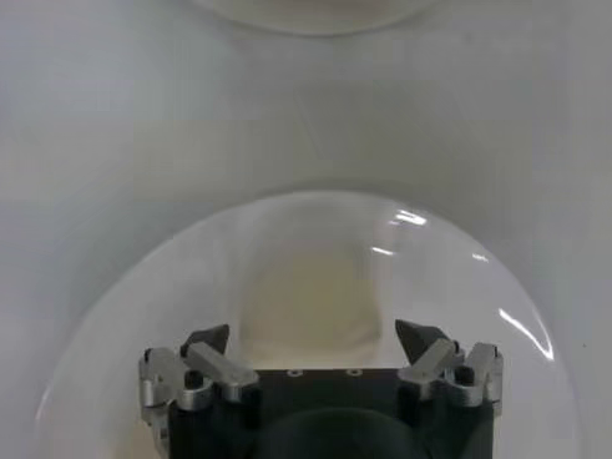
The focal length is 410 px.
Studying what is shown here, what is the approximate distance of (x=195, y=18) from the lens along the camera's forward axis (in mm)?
247

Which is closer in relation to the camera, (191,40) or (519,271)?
(191,40)

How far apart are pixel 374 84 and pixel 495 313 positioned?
0.163 meters

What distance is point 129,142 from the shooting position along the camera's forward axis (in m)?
0.238

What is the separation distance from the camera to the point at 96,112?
0.772 feet

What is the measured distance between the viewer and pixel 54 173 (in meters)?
0.230

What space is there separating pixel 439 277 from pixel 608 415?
167mm

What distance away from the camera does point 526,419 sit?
0.862ft

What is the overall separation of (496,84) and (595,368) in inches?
8.16

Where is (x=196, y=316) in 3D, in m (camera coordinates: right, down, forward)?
(-0.062, 0.049, 0.228)

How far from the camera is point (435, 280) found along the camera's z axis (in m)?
0.253

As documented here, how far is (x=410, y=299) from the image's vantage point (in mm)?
253

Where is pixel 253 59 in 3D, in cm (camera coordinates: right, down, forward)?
(-3.2, -10.4, 25.3)

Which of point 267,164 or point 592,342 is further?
point 592,342

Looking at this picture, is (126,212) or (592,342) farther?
(592,342)

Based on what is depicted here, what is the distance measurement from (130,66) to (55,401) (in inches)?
7.45

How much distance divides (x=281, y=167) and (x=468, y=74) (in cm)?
14.2

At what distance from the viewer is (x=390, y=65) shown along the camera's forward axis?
26.8 cm

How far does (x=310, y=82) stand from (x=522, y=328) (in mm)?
203

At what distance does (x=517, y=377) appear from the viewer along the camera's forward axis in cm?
26.1

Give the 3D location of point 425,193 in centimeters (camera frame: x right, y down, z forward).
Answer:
(7.8, -2.3, 26.9)
